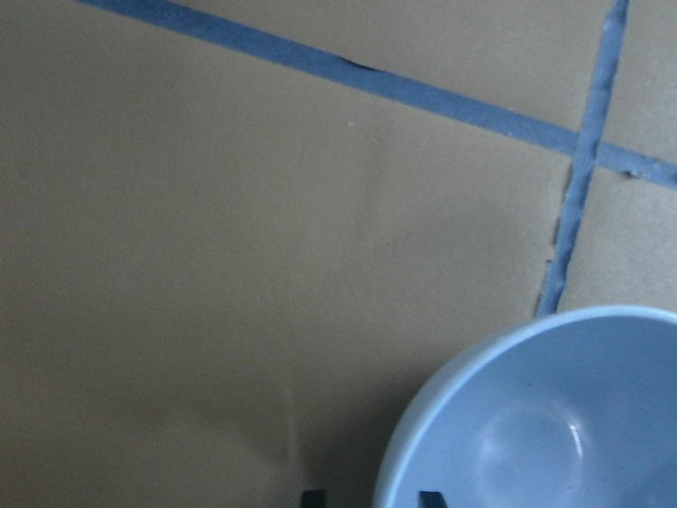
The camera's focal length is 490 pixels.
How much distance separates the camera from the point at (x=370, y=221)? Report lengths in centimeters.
19.1
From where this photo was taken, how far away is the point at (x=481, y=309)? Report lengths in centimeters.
19.7
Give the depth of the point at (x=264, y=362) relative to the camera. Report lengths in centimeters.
18.4
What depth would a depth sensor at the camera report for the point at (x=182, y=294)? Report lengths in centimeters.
18.0
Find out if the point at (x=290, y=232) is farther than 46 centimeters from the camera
No
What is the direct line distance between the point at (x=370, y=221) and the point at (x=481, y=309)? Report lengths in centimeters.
5.7
